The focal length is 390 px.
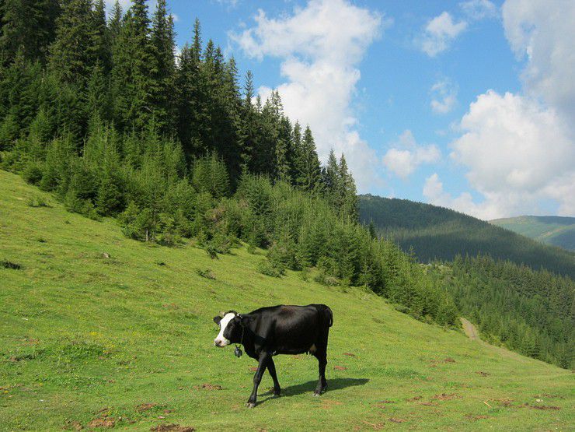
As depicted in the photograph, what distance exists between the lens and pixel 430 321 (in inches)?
3027

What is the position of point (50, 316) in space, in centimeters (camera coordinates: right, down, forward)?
(-1376, 581, 2280)

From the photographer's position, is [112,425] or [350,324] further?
[350,324]

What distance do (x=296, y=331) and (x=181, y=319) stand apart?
17100 mm

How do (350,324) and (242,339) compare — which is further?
(350,324)

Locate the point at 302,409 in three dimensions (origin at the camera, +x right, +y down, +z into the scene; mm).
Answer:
(498, 6330, 12922)

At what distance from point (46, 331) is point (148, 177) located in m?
45.7

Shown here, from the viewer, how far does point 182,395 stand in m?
14.2

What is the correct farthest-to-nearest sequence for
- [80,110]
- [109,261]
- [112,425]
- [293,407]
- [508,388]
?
[80,110], [109,261], [508,388], [293,407], [112,425]

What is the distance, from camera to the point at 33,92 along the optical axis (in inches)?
2625

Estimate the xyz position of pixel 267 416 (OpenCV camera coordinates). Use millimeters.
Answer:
(-585, 5921, 11617)

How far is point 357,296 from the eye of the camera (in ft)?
240

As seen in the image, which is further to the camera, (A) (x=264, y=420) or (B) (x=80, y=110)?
(B) (x=80, y=110)

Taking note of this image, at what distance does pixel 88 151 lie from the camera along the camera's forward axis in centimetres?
6381

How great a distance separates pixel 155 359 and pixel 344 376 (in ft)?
31.3

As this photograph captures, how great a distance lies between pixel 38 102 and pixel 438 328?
79.4m

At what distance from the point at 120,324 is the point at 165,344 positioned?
3.93 metres

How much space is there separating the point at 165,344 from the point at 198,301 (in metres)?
12.5

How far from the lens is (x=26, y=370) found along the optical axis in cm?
1478

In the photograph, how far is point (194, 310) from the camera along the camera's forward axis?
105 feet

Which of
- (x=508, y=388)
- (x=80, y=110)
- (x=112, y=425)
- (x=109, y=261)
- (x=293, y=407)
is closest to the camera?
(x=112, y=425)

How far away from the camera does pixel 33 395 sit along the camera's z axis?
12703 mm

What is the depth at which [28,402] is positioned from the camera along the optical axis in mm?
11977
